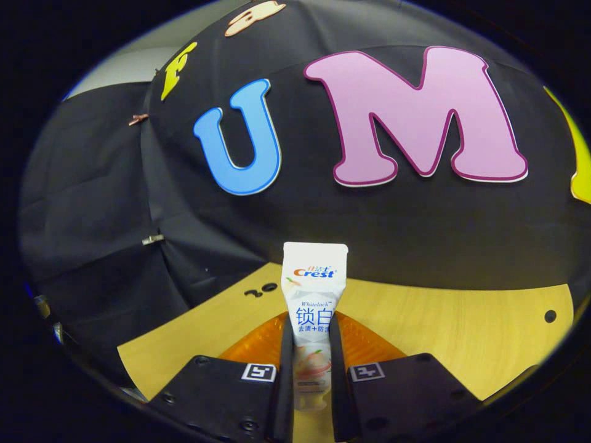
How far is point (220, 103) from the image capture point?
420 mm

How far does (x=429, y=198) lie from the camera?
0.294m

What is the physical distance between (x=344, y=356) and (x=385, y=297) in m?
0.440

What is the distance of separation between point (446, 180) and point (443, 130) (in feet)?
0.323

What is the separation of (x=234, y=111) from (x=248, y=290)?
0.580 m

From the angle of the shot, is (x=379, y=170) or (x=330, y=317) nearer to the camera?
(x=330, y=317)

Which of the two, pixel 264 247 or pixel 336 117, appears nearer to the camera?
pixel 336 117

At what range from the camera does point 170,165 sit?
0.645 metres

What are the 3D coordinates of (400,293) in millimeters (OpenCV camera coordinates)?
(269, 213, 429)

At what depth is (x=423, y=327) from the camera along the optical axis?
296 mm

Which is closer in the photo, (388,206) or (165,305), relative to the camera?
(388,206)

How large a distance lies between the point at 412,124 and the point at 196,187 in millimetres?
667

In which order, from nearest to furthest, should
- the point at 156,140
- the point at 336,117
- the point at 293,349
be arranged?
the point at 293,349 < the point at 336,117 < the point at 156,140

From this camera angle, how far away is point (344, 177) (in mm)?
358

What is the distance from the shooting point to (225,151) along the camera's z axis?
488mm

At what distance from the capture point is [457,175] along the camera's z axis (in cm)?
24.1

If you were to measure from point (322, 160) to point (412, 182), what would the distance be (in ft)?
0.581

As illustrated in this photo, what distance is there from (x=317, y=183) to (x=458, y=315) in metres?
0.475

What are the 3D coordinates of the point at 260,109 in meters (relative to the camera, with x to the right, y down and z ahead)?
(-0.083, -0.284, 0.372)

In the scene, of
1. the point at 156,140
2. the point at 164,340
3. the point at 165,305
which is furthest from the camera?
the point at 165,305

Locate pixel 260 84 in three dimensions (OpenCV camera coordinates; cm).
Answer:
(-8.6, -34.8, 33.8)

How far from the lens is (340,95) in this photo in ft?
0.902

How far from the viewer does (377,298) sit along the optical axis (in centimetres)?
44.0
